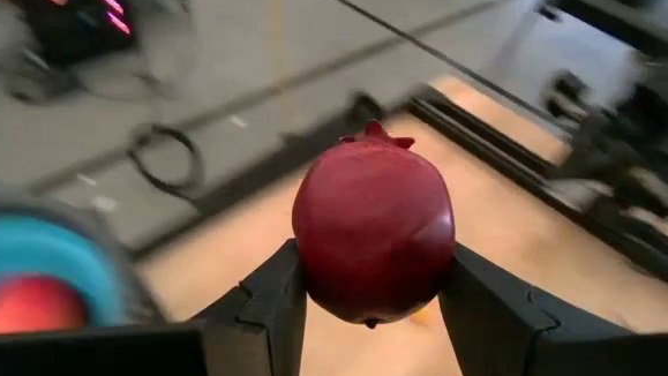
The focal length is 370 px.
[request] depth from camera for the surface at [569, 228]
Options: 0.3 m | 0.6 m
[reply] 0.6 m
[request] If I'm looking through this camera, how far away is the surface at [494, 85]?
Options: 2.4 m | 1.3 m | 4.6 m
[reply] 2.4 m
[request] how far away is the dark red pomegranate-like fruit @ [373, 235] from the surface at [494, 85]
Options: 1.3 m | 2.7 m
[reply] 2.7 m
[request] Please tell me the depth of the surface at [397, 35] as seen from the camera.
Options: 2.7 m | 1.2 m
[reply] 2.7 m
